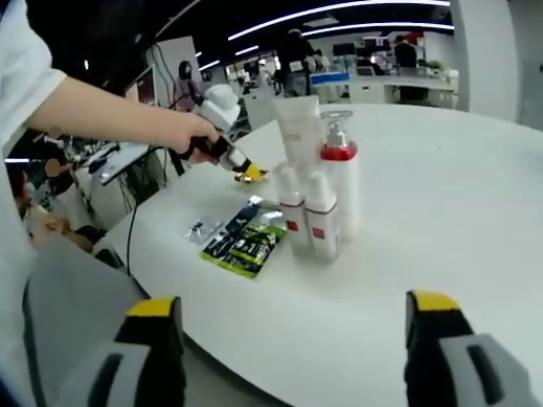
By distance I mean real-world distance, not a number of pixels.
### How far is the spot at (144, 74) to the spot at (181, 211)?
51 centimeters

### Give me the depth of the spot at (144, 74).
55 centimeters

### the depth at the spot at (181, 211)?
47 centimeters

